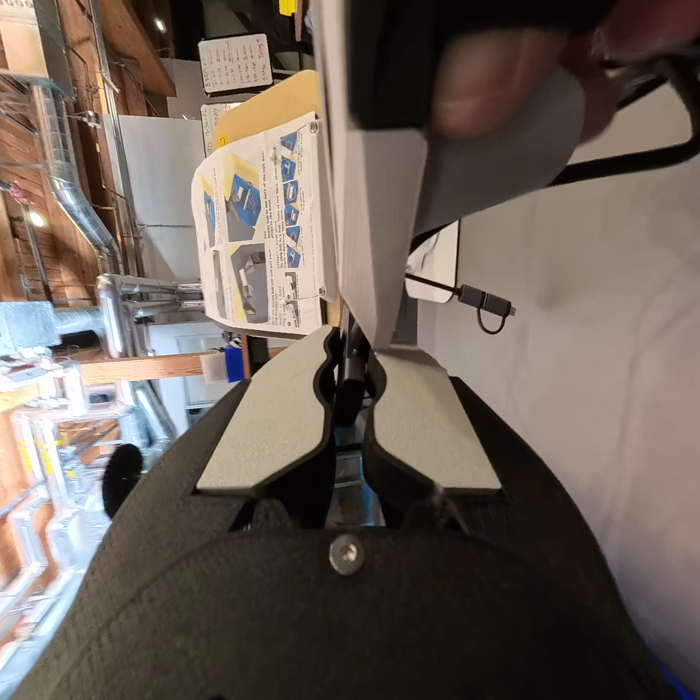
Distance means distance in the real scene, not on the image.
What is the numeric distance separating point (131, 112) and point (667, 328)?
23.452 feet

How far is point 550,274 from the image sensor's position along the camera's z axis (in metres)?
0.252

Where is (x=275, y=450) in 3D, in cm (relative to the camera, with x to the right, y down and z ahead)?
(-1.8, 2.4, 7.1)

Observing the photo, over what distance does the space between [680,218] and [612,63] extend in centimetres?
14.1

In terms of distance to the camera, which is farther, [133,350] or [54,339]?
[133,350]

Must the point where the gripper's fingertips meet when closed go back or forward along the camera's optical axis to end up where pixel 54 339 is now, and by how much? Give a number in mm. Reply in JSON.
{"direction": "forward", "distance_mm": 2016}

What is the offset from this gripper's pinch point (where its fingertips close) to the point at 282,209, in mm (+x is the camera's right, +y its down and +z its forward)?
(-96, -189, 275)

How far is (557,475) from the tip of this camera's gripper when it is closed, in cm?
24.9

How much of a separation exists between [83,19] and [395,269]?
6.266m

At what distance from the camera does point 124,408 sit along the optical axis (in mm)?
2815

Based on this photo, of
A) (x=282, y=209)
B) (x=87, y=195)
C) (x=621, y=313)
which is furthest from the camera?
(x=87, y=195)

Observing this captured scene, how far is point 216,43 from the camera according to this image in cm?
135.1

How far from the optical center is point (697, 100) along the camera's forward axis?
0.309 ft

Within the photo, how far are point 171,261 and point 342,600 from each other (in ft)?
16.654

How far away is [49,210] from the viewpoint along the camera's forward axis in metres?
3.286

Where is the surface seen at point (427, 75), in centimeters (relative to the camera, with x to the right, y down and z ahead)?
(1.3, -4.6, 4.9)

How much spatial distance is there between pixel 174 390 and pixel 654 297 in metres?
4.524

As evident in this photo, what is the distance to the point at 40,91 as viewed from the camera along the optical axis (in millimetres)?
2382

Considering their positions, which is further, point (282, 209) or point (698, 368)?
point (282, 209)

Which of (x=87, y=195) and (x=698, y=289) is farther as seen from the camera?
(x=87, y=195)

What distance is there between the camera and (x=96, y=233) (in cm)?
290.8

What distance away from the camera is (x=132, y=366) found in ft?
8.423

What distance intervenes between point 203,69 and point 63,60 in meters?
2.407

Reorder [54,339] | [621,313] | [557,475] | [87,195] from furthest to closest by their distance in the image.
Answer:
[87,195] > [54,339] > [557,475] > [621,313]

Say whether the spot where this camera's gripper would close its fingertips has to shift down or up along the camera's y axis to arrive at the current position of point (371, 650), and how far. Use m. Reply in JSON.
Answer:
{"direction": "down", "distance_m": 0.051}

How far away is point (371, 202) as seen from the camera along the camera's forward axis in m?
0.063

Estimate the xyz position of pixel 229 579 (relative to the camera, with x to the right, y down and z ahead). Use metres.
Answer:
(-0.019, 0.036, 0.046)
